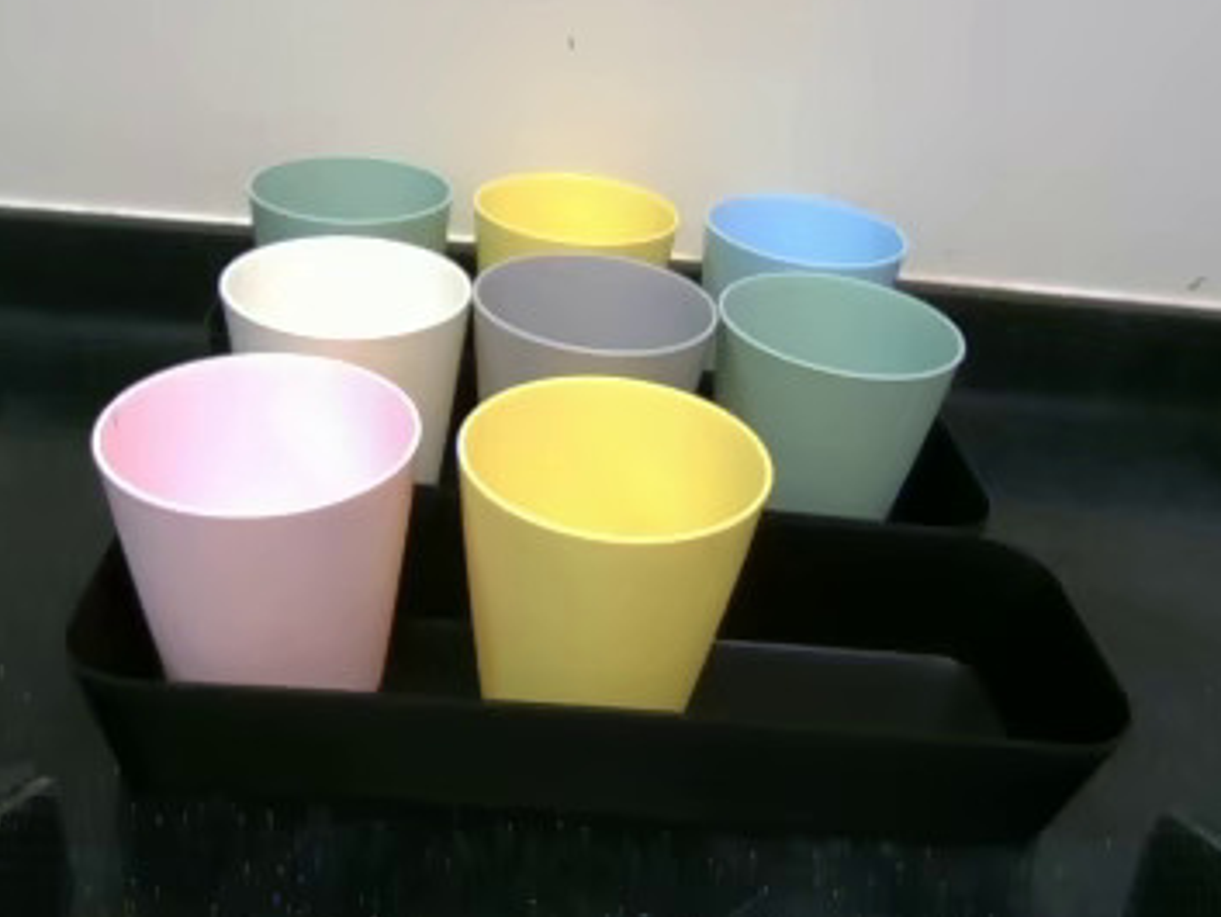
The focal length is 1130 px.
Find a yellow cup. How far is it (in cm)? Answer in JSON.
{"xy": [613, 465], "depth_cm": 29.6}
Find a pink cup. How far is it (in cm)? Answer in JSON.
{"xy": [254, 444], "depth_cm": 29.5}
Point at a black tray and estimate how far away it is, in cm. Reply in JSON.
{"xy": [946, 752], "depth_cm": 25.4}
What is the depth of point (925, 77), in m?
0.437
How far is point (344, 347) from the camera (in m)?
0.319
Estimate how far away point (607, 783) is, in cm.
26.5
